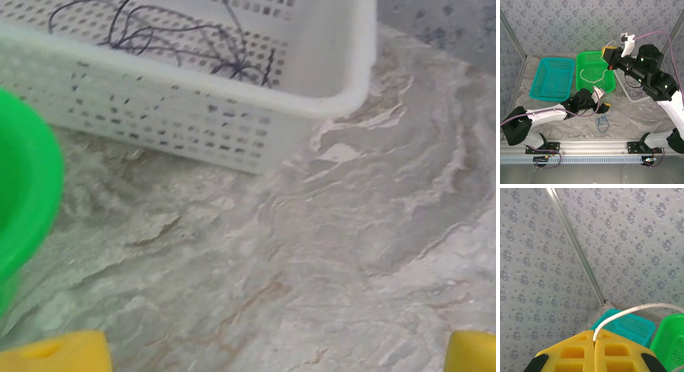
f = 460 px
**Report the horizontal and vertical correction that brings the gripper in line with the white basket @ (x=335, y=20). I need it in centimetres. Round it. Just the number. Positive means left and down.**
(-4, -3)

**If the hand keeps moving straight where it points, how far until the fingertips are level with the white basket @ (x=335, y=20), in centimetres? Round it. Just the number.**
30

